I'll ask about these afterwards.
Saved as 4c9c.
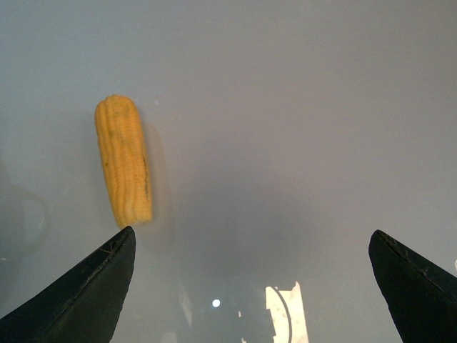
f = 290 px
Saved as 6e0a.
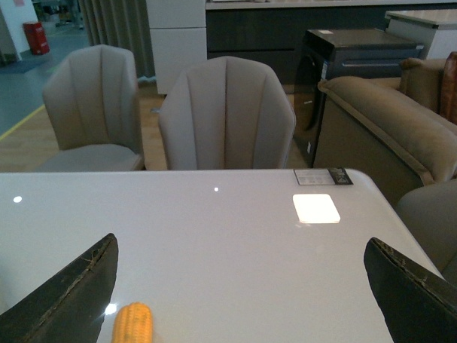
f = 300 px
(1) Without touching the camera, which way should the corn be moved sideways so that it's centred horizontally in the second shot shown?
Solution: Right
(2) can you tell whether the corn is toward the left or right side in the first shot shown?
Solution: Left
